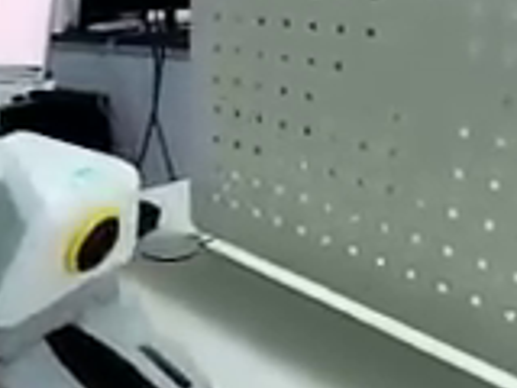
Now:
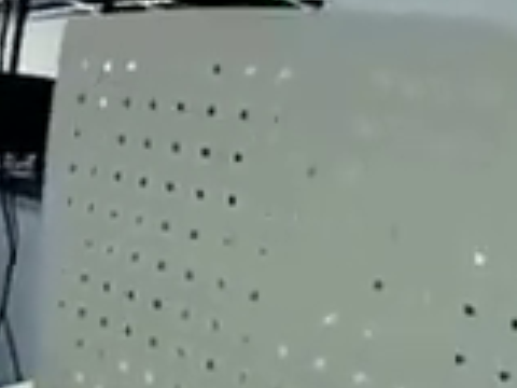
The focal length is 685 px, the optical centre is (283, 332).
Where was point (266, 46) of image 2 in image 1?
out of view
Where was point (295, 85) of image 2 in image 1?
out of view
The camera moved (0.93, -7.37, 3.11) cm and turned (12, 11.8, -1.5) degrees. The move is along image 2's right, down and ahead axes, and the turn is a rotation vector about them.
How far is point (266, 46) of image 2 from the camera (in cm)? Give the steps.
In image 1: out of view, so can't triangulate
Depth by eye ≈ 36.6 cm
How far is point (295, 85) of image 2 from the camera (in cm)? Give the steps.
In image 1: out of view, so can't triangulate
Depth by eye ≈ 35.9 cm
